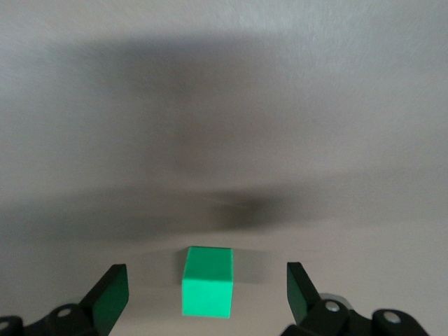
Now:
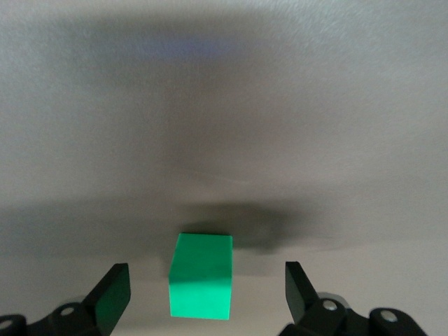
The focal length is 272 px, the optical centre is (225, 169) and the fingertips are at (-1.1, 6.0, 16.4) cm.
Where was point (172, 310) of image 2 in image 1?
[183, 310]
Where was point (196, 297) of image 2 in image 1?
[203, 297]
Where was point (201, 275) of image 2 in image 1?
[208, 280]
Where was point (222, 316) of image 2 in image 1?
[224, 314]
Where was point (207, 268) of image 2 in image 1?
[212, 274]
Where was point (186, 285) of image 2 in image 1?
[194, 289]
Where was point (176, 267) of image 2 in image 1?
[186, 274]
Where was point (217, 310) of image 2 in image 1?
[220, 309]
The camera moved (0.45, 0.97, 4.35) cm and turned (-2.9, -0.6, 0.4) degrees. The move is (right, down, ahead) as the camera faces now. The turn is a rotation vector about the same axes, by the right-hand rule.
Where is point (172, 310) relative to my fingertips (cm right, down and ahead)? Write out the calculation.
Same point in image 1: (183, 310)
Lens distortion: small
Corrected for the turn = (183, 310) rotated by (2.9, 0.6, -0.4) degrees = (188, 293)
Parallax in y = 293 − 310 = -17 px
Pixels from centre = 293 − 169 = 124 px
Depth = (focal length × move down − pixels from centre × move ahead) / parallax = (272 × 0.97 − 124 × 4.35) / (-17) = (263.84 − 539.4) / (-17) = -275.56 / (-17) = 16.2 cm
Right of the camera = (x − centre x) × depth / focal length = (172 − 225) × 16.2 / 272 = -3.2 cm
Down from the camera = (y − centre y) × depth / focal length = (310 − 169) × 16.2 / 272 = 8.4 cm
From the fingertips = (right, down, depth) − fingertips = (-3.2, 8.4, 16.2) − (-1.1, 6.0, 16.4) = (-2.1, 2.4, -0.2) cm
Is that point where the fingertips would close? no
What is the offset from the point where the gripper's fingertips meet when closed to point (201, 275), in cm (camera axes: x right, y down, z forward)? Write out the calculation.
Same point in image 1: (208, 280)
Lens distortion: small, but the shift is too small to rely on once the turn is undone
Estimated depth ≈ 15.0 cm
Right of the camera = (x − centre x) × depth / focal length = (201 − 225) × 15.0 / 272 = -1.3 cm
Down from the camera = (y − centre y) × depth / focal length = (275 − 169) × 15.0 / 272 = 5.8 cm
From the fingertips = (right, down, depth) − fingertips = (-1.3, 5.8, 15.0) − (-1.1, 6.0, 16.4) = (-0.2, -0.2, -1.4) cm
Is that point where the fingertips would close? yes
